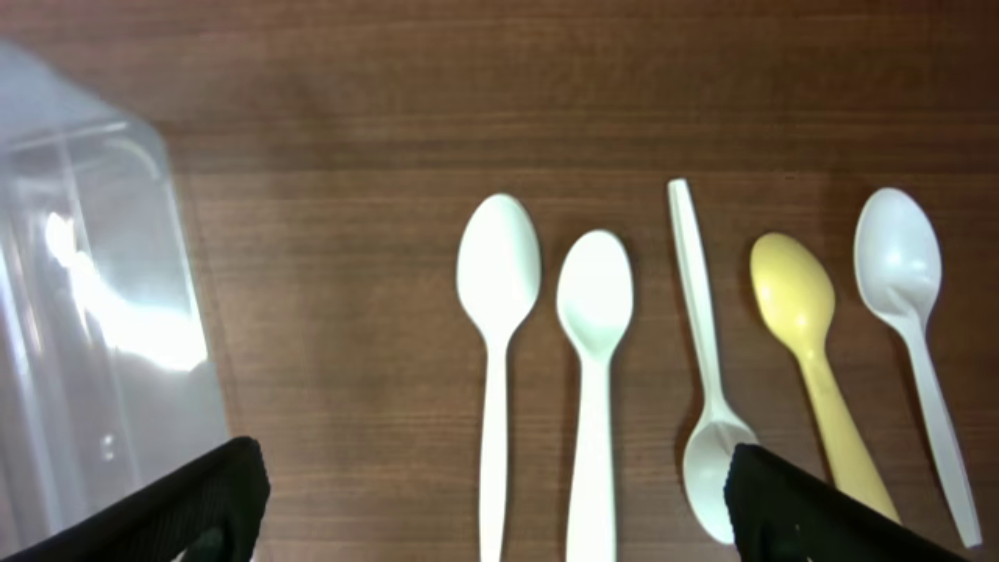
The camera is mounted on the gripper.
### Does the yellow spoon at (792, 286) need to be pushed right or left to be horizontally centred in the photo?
left

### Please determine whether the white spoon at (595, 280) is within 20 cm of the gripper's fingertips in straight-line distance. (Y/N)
Y

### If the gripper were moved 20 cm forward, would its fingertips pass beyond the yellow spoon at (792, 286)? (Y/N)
Y

